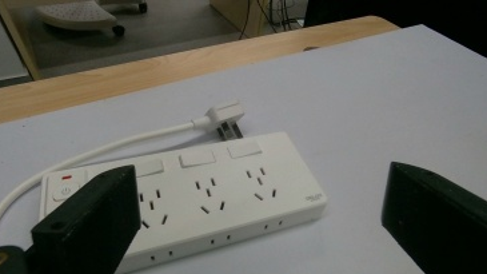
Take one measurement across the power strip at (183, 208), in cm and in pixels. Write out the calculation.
True size: about 8.8 cm
Edge pixels: (173, 151), (191, 253)
Size in pixels = sqrt((191 - 173)^2 + (253 - 151)^2) = 104 px
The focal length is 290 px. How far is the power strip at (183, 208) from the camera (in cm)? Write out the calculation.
Distance from the camera = focal length * true size / size in pixels = 290 * 8.8 / 104 = 24.5 cm
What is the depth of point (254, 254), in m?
0.226
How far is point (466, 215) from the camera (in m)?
0.067
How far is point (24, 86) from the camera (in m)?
0.362
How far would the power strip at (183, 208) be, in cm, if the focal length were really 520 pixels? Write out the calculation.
Distance from the camera = focal length * true size / size in pixels = 520 * 8.8 / 104 = 44.0 cm
